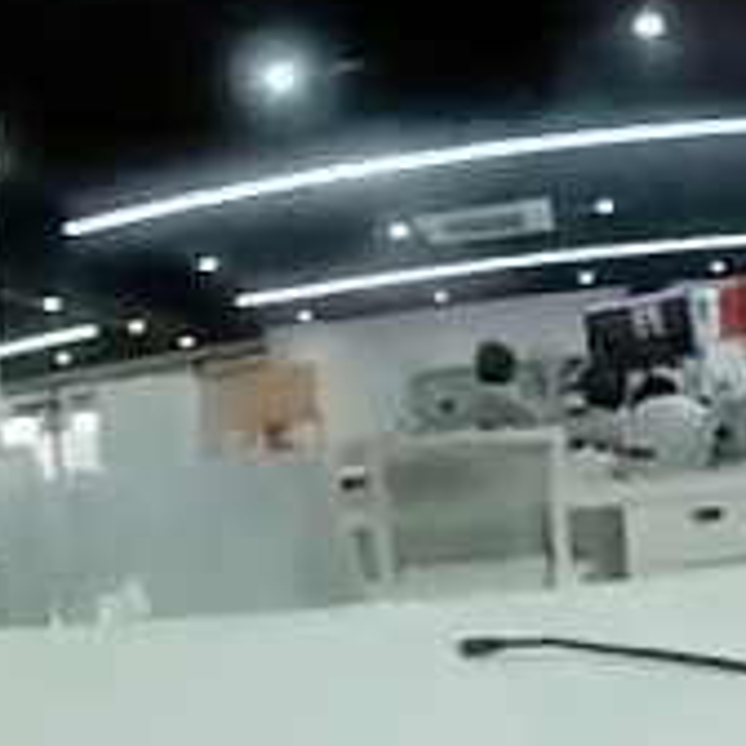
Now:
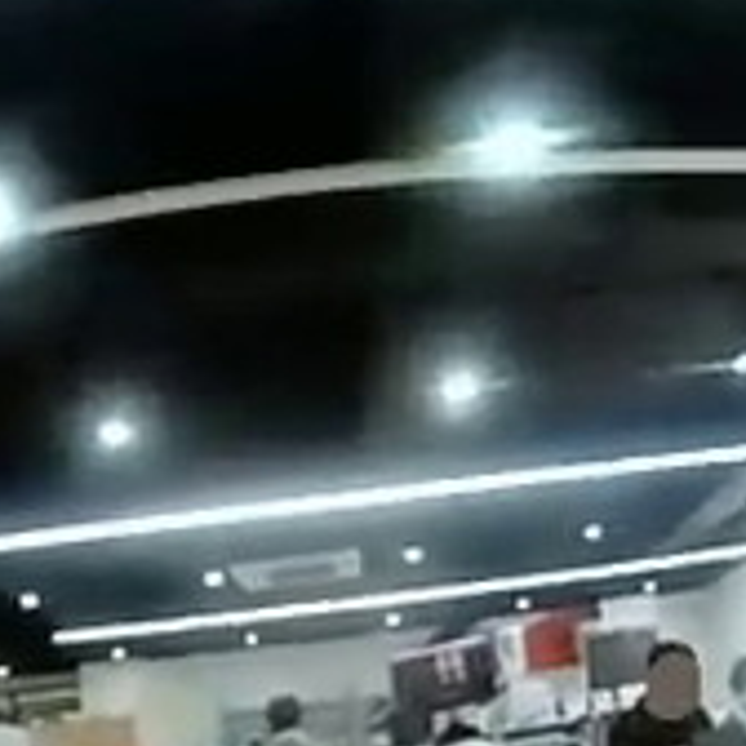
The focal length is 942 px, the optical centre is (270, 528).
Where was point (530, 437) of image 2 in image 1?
[720, 91]
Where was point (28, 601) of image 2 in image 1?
[206, 264]
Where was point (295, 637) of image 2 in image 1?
[485, 294]
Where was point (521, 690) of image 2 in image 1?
[717, 355]
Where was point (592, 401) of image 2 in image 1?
out of view
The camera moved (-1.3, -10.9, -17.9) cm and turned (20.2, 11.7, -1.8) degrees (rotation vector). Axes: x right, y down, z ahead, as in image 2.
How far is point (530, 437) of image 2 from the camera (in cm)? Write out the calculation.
Same point in image 1: (720, 91)
Lens distortion: too large to triangulate
Depth ≈ 549.0 cm
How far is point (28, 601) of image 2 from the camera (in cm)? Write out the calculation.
Same point in image 1: (206, 264)
Lens distortion: too large to triangulate
Depth ≈ 527.9 cm
